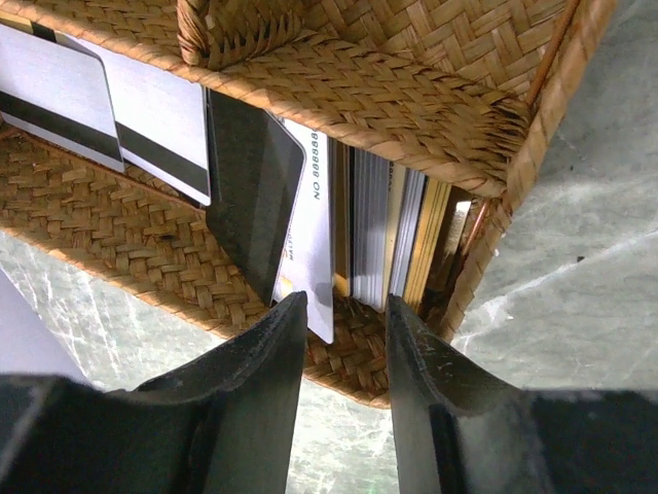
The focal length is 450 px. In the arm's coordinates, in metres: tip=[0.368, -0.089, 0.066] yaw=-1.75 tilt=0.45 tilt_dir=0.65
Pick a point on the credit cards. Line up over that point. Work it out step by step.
Credit cards: at (381, 237)
Where the gripper would land: (369, 262)
Gap right in the image ≈ 0.004 m
Gap up in the image ≈ 0.012 m
Image right, in the arm's axes = (cos(yaw), sin(yaw)) = (cos(-1.75), sin(-1.75)) = (-0.178, -0.984)
Image up, in the arm's axes = (-sin(yaw), cos(yaw)) = (0.984, -0.178)
Move = gap right * image right + gap up * image up = 0.004 * (-0.178, -0.984) + 0.012 * (0.984, -0.178) = (0.011, -0.006) m
New position = tip + move = (0.368, -0.089) + (0.011, -0.006) = (0.379, -0.095) m
Length of the move = sqrt(0.011^2 + (-0.006)^2) = 0.013 m
Already lined up (within 0.02 m)? 0.013 < 0.02, so yes
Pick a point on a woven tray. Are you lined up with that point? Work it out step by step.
Woven tray: at (392, 93)
Where the gripper would land: (369, 262)
Gap right in the image ≈ 0.007 m
Gap up in the image ≈ 0.063 m
Image right, in the arm's axes = (cos(yaw), sin(yaw)) = (cos(-1.75), sin(-1.75)) = (-0.178, -0.984)
Image up, in the arm's axes = (-sin(yaw), cos(yaw)) = (0.984, -0.178)
Move = gap right * image right + gap up * image up = 0.007 * (-0.178, -0.984) + 0.063 * (0.984, -0.178) = (0.061, -0.018) m
New position = tip + move = (0.368, -0.089) + (0.061, -0.018) = (0.429, -0.107) m
Length of the move = sqrt(0.061^2 + (-0.018)^2) = 0.064 m
Lined up (within 0.02 m)? 0.064 >= 0.02, so no
